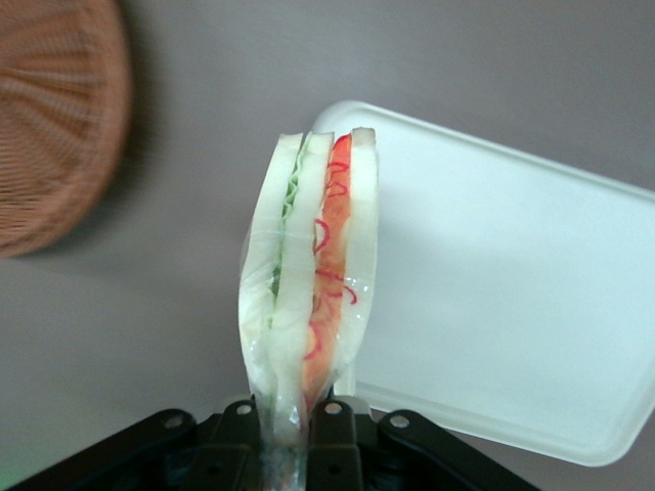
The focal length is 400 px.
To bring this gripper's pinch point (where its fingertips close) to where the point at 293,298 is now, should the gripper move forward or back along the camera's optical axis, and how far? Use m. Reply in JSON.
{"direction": "back", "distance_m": 0.037}

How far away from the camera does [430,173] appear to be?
33.3 centimetres

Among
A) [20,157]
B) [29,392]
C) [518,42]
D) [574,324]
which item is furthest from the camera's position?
[29,392]

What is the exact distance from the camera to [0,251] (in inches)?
12.16

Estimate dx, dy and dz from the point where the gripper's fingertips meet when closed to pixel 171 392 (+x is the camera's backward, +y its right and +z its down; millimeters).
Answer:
(-239, -150, 92)

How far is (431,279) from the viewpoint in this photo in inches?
14.09

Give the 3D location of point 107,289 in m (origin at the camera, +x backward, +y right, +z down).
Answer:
(-0.374, -0.211, 0.037)

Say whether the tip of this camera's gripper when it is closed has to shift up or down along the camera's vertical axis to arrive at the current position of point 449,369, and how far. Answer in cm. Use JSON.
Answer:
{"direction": "down", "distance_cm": 6.2}

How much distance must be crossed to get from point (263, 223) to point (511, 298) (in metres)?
0.295

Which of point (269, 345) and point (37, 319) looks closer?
point (269, 345)

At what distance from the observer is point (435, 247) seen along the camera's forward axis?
0.349m

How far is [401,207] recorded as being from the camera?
0.341 meters

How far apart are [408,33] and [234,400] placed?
0.298 meters

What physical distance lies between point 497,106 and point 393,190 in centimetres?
10.6

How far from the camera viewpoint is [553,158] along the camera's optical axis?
32.7cm

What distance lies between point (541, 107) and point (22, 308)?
503 mm

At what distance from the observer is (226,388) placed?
399 mm

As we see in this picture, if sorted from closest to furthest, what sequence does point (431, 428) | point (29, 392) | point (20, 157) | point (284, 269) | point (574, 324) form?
point (431, 428) < point (284, 269) < point (20, 157) < point (574, 324) < point (29, 392)

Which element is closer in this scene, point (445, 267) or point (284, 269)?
point (284, 269)

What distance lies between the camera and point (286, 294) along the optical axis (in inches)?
4.99

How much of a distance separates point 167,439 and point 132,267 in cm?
30.2

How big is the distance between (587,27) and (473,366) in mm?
298

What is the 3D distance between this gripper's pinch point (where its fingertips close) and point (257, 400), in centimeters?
4.2

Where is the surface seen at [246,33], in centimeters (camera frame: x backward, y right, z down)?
(-31.1, -6.6, -17.1)

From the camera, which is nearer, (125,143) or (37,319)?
(125,143)

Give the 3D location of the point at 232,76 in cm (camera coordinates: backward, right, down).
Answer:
(-31.9, -7.9, -14.1)

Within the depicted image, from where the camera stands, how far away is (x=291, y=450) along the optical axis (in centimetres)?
11.7
